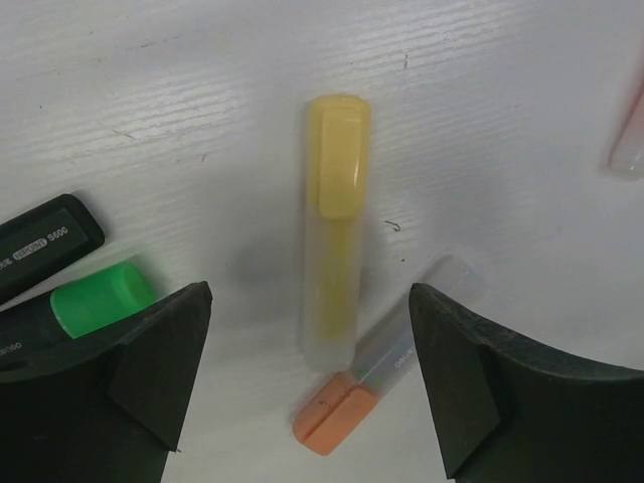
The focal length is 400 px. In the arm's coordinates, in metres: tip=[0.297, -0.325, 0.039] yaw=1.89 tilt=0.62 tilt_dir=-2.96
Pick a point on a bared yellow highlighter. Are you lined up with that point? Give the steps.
Bared yellow highlighter: at (338, 118)
Spot straight below the gripper: (306, 271)
Offset right in the image ≈ 0.012 m
Offset up in the image ≈ 0.062 m
Image right, in the arm's axes = (cos(yaw), sin(yaw)) = (cos(1.89), sin(1.89)) = (-0.314, 0.949)
Image up, in the arm's axes = (-sin(yaw), cos(yaw)) = (-0.949, -0.314)
Move = offset right * image right + offset up * image up = 0.012 * (-0.314, 0.949) + 0.062 * (-0.949, -0.314) = (-0.063, -0.008) m
Goal = tip + move = (0.297, -0.325) + (-0.063, -0.008) = (0.234, -0.333) m
Distance to move = sqrt((-0.063)^2 + (-0.008)^2) = 0.064 m
Lined up (within 0.02 m)? 0.064 >= 0.02, so no
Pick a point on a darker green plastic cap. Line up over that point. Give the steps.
Darker green plastic cap: at (97, 301)
Spot straight below the gripper: (306, 271)
Offset right in the image ≈ -0.084 m
Offset up in the image ≈ -0.005 m
Image right, in the arm's axes = (cos(yaw), sin(yaw)) = (cos(1.89), sin(1.89)) = (-0.314, 0.949)
Image up, in the arm's axes = (-sin(yaw), cos(yaw)) = (-0.949, -0.314)
Move = offset right * image right + offset up * image up = -0.084 * (-0.314, 0.949) + (-0.005) * (-0.949, -0.314) = (0.031, -0.078) m
Goal = tip + move = (0.297, -0.325) + (0.031, -0.078) = (0.328, -0.403) m
Distance to move = sqrt(0.031^2 + (-0.078)^2) = 0.084 m
Already lined up (within 0.02 m)? 0.084 >= 0.02, so no
